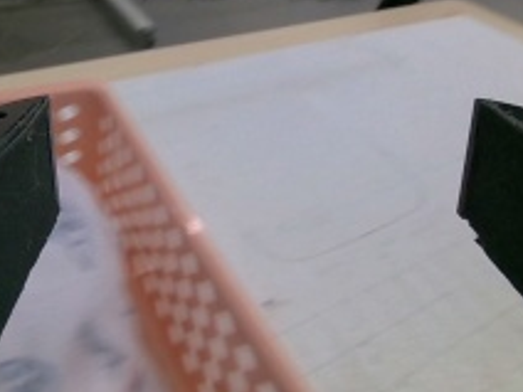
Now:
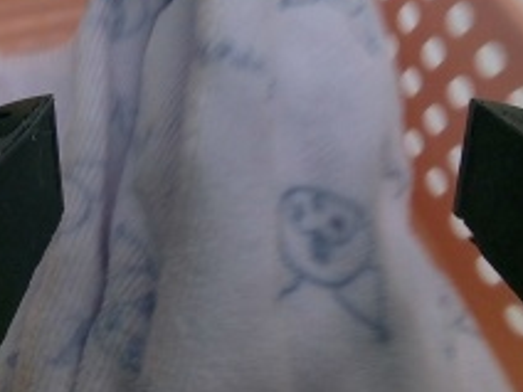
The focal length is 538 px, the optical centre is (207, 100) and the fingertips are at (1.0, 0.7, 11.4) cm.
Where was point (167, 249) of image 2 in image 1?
out of view
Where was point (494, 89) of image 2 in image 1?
[207, 308]
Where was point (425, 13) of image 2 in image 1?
[168, 258]
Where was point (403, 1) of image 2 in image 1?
[153, 250]
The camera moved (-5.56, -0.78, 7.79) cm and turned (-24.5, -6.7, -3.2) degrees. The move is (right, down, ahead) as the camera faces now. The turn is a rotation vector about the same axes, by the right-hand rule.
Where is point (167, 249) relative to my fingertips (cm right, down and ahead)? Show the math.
Match in image 1: out of view, so can't triangulate
Estimated depth ≈ 10.2 cm
Right of the camera = (x − centre x) × depth / focal length = (167 − 207) × 10.2 / 538 = -0.8 cm
Down from the camera = (y − centre y) × depth / focal length = (249 − 100) × 10.2 / 538 = 2.8 cm
From the fingertips = (right, down, depth) − fingertips = (-0.8, 2.8, 10.2) − (1.0, 0.7, 11.4) = (-1.8, 2.1, -1.2) cm
Is that point where the fingertips would close? maybe
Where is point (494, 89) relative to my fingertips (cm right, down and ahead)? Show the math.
Match in image 1: (207, 308)
Lens distortion: small
Corrected for the turn = (207, 308) rotated by (24.5, 6.7, 3.2) degrees = (264, 70)
Disparity in x = 264 − 494 = -230 px
Pixels from centre = 264 − 207 = 57 px
Depth = (focal length × move right − pixels from centre × move ahead) / disparity = (538 × (-5.56) − 57 × 7.79) / (-230) = (-2991.28 − 444.03) / (-230) = -3435.31 / (-230) = 14.9 cm
Right of the camera = (x − centre x) × depth / focal length = (494 − 207) × 14.9 / 538 = 7.9 cm
Down from the camera = (y − centre y) × depth / focal length = (89 − 100) × 14.9 / 538 = -0.3 cm
From the fingertips = (right, down, depth) − fingertips = (7.9, -0.3, 14.9) − (1.0, 0.7, 11.4) = (6.9, -1.0, 3.5) cm
Is that point where the fingertips would close? no
